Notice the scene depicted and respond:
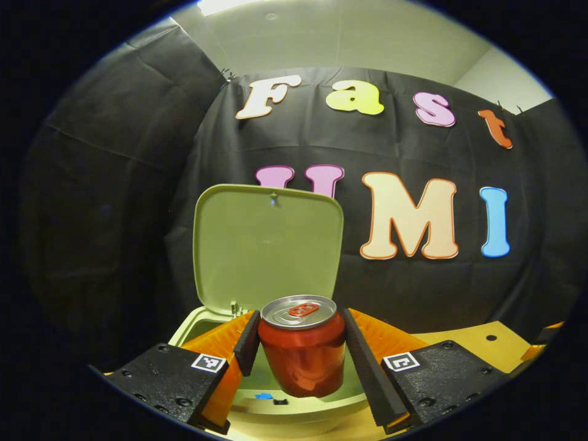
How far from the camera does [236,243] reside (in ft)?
0.735

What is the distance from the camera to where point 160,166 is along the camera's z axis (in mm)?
545

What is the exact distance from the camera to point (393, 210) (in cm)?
53.2

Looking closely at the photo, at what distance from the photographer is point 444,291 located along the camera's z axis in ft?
1.536

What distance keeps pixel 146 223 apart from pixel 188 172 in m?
0.293

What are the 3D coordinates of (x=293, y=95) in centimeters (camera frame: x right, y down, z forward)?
(-0.9, -58.3, 65.1)

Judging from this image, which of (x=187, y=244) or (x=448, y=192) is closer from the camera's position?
(x=448, y=192)

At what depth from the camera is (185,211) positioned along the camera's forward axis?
693mm

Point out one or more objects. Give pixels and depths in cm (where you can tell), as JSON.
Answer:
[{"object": "can", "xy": [301, 349], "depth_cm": 9.5}, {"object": "lid", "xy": [267, 245], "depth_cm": 23.2}, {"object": "bin", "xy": [305, 409]}]

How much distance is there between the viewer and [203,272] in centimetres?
22.2

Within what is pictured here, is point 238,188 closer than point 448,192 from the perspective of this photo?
Yes

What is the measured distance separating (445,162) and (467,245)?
33.2cm

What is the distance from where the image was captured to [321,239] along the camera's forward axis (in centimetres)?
24.1

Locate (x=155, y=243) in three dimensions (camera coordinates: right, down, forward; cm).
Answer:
(-51.7, 9.4, 59.1)

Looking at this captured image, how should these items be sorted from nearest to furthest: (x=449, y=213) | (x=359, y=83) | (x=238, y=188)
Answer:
(x=238, y=188)
(x=449, y=213)
(x=359, y=83)

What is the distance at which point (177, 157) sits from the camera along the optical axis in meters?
0.625

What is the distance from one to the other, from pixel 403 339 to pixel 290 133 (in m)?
0.706

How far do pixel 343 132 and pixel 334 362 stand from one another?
681 millimetres
